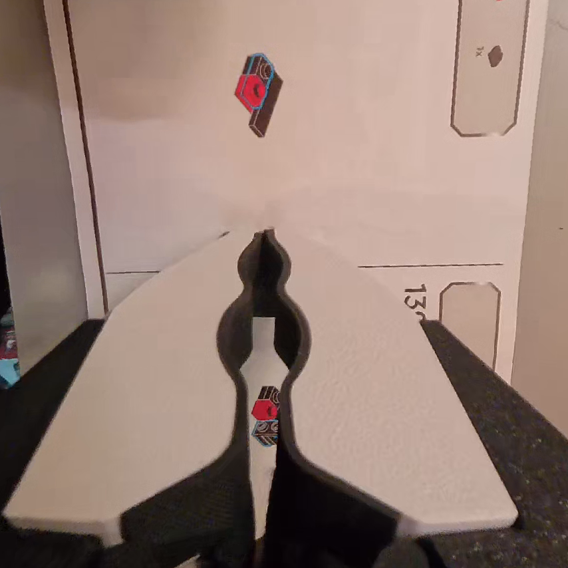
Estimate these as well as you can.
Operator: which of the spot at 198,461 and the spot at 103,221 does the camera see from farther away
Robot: the spot at 103,221
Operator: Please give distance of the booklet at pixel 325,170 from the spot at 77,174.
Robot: about 3 inches
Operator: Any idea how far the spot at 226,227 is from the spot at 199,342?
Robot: about 3 inches
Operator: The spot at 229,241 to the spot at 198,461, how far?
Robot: about 2 inches
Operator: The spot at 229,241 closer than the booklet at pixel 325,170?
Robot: yes
